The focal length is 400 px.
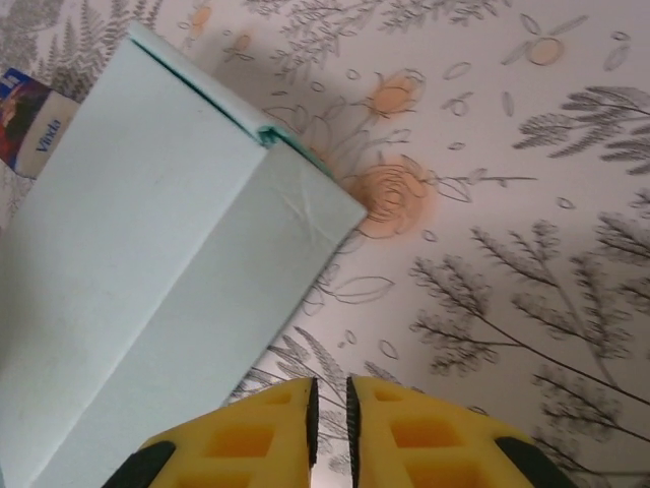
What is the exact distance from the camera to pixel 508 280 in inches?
4.29

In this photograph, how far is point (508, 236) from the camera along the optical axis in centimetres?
11.2

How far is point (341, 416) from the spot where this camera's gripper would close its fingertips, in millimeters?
34

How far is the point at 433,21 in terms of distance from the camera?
0.459 feet

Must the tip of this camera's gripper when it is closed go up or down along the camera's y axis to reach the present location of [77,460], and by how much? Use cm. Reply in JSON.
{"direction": "down", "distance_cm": 3.3}

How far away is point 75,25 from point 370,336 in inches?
12.30

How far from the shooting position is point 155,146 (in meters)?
0.131

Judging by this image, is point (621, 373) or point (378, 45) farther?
point (378, 45)

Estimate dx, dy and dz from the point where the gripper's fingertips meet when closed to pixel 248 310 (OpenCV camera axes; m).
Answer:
(-0.027, -0.014, 0.033)

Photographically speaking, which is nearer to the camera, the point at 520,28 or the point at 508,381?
the point at 508,381

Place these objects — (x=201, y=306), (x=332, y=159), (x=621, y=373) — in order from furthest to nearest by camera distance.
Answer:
(x=332, y=159) > (x=201, y=306) > (x=621, y=373)

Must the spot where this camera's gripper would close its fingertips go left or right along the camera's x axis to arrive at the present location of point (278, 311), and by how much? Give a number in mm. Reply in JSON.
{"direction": "left", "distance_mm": 18}

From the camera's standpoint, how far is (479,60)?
0.420 feet

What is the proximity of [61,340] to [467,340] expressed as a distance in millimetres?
130

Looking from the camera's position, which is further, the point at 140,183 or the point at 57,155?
the point at 57,155

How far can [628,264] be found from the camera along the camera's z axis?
97mm

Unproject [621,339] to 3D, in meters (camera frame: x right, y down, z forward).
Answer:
(0.070, 0.023, 0.094)

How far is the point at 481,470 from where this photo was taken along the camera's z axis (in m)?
0.057

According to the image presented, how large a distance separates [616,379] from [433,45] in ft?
0.379

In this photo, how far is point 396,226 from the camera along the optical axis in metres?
0.129

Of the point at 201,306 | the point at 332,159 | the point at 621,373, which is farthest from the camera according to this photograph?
the point at 332,159

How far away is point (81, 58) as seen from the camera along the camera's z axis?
26.6 cm

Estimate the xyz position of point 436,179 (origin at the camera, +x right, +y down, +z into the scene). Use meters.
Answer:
(0.034, -0.020, 0.126)

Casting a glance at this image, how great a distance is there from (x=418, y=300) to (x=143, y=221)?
0.292 ft

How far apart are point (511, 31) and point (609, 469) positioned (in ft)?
0.409

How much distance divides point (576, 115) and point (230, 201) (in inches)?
3.92

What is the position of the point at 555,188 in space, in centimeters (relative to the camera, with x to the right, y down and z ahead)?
(6.3, -1.5, 10.9)
